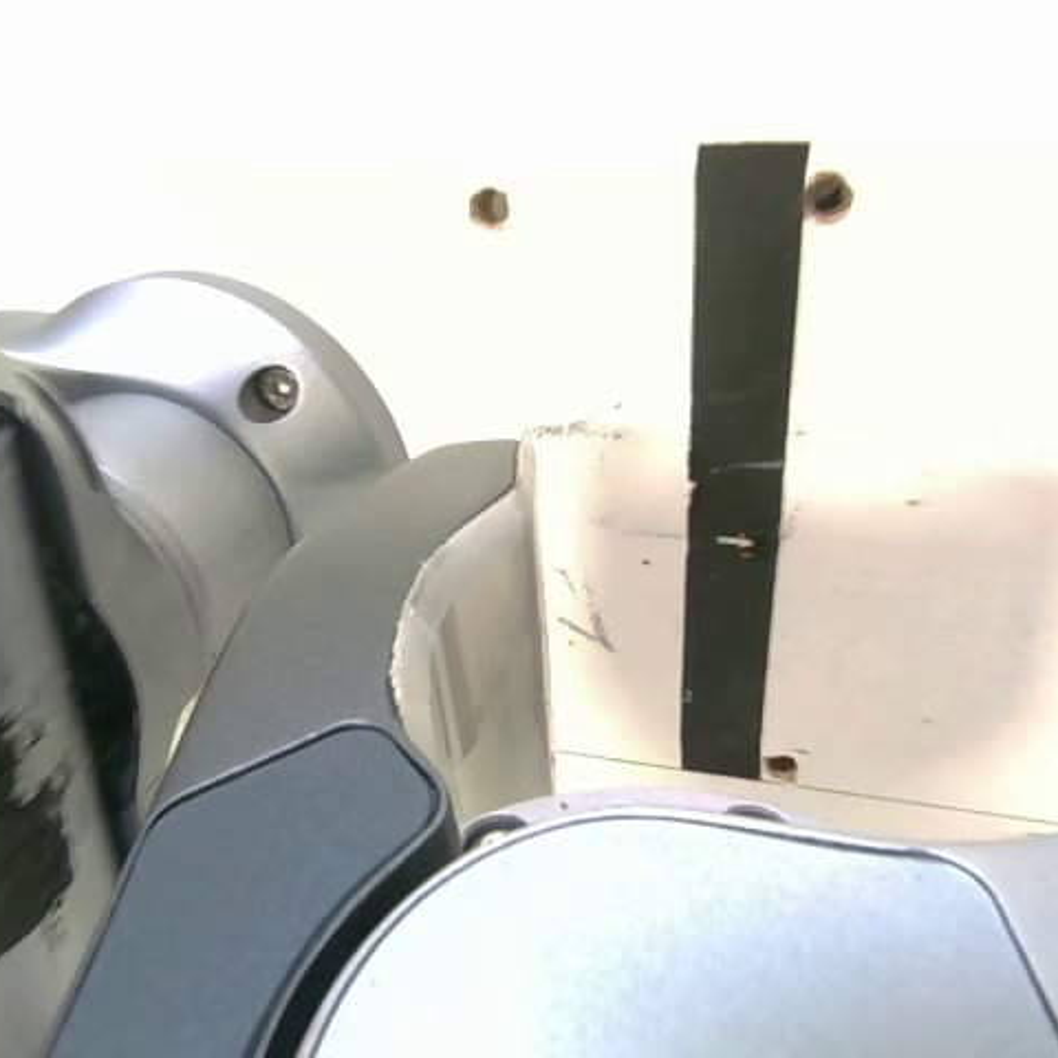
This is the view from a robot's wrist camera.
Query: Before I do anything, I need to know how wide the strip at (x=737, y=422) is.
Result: around 2.0cm
